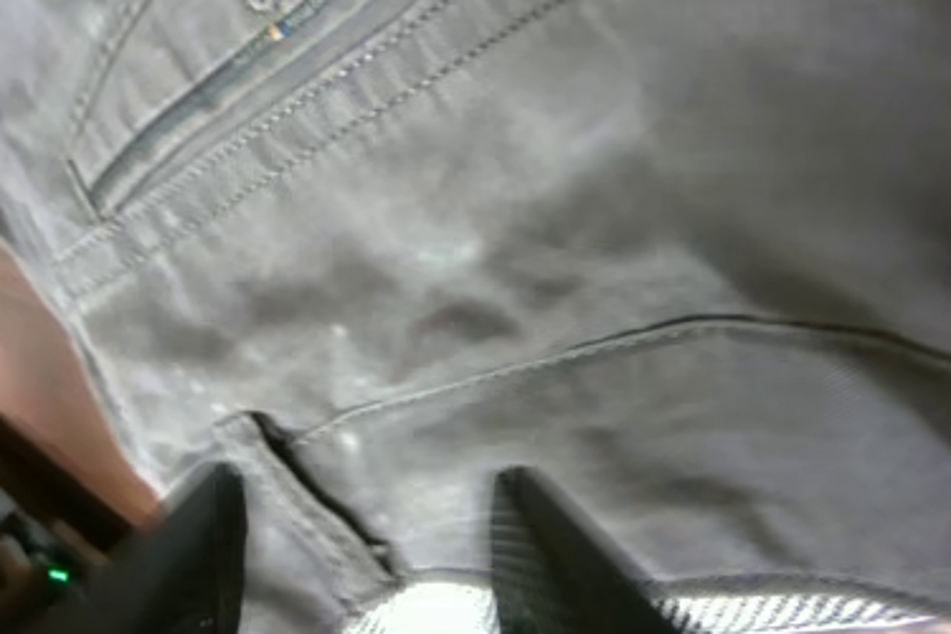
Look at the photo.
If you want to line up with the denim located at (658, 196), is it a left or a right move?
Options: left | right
right
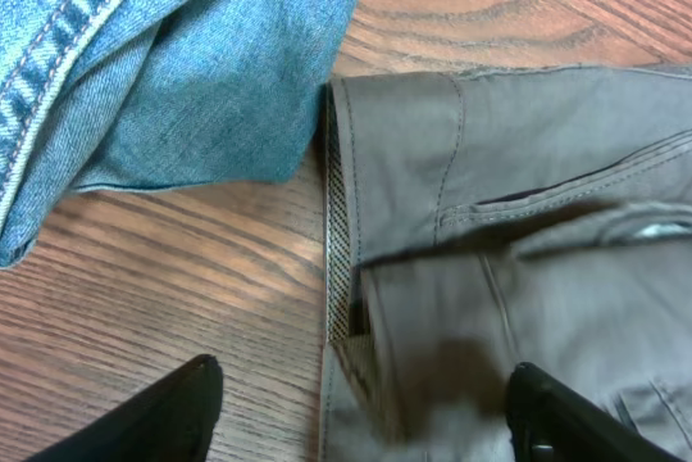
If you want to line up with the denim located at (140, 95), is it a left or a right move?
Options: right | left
left
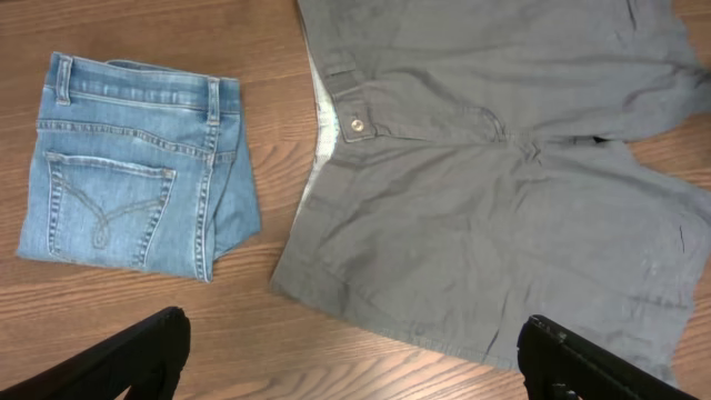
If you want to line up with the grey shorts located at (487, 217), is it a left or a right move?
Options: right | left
right
